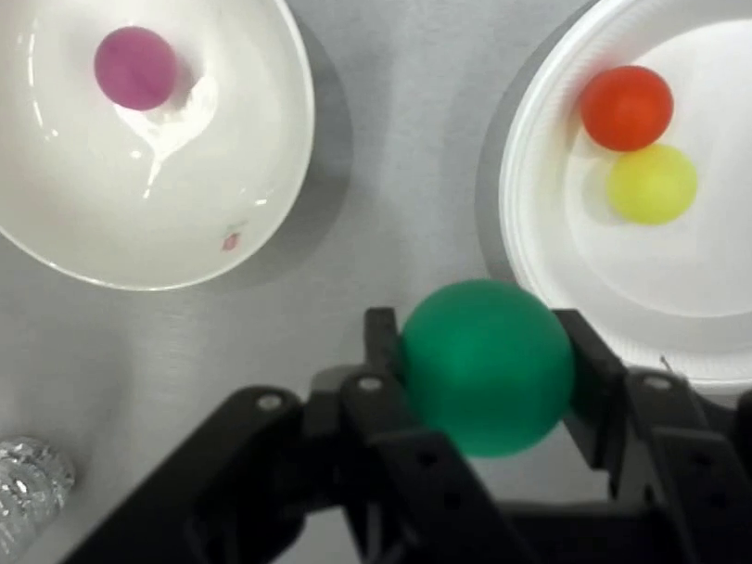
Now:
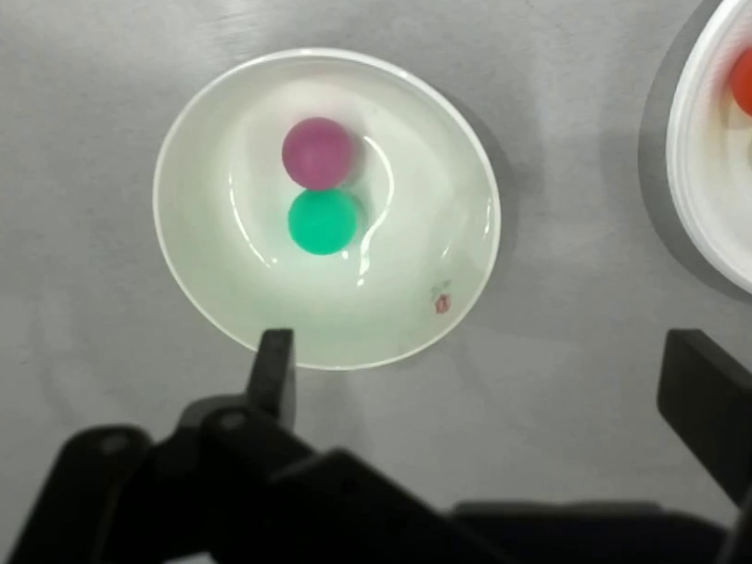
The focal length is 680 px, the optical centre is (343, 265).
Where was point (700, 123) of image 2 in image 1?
[543, 132]
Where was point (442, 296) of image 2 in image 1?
[234, 234]
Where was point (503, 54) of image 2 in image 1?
out of view
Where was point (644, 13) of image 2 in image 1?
[521, 3]
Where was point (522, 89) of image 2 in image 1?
[382, 45]
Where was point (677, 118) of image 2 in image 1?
[522, 118]
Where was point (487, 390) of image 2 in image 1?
[272, 369]
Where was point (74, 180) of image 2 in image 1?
out of view
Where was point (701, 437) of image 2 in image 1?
on the gripper
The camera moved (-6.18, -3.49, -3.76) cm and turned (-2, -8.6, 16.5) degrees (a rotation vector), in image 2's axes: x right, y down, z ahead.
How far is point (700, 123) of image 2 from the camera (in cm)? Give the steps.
In image 1: (543, 132)
Lens distortion: small
Without the rotation = (543, 132) rotated by (2, 8.6, -16.5) degrees = (607, 30)
Shift in x = 607 - 700 = -93 px
Pixels from centre = 607 - 343 = 264 px
Depth = (focal length * move right - pixels from centre * move ahead) / shift = (680 * (-6.18) - 264 * (-3.76)) / (-93) = (-4202.4 - (-992.64)) / (-93) = -3209.76 / (-93) = 34.5 cm
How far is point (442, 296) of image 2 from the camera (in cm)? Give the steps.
In image 1: (234, 234)
Lens distortion: small
Without the rotation = (234, 234) rotated by (2, 8.6, -16.5) degrees = (328, 228)
Shift in x = 328 - 442 = -114 px
Pixels from centre = 328 - 343 = -15 px
Depth = (focal length * move right - pixels from centre * move ahead) / shift = (680 * (-6.18) - (-15) * (-3.76)) / (-114) = (-4202.4 - 56.4) / (-114) = -4258.8 / (-114) = 37.4 cm
